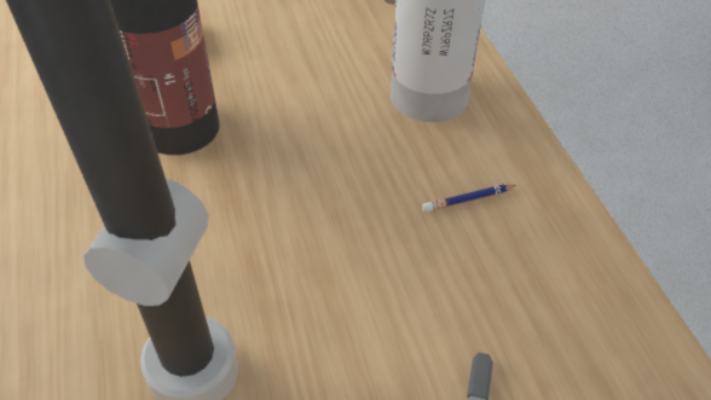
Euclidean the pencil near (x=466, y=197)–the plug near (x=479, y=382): 0.20 m
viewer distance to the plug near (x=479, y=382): 0.57 m
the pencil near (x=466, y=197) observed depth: 0.71 m
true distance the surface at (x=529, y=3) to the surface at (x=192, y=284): 1.98 m
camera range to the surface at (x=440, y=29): 0.71 m
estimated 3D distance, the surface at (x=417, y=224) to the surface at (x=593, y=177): 1.17 m
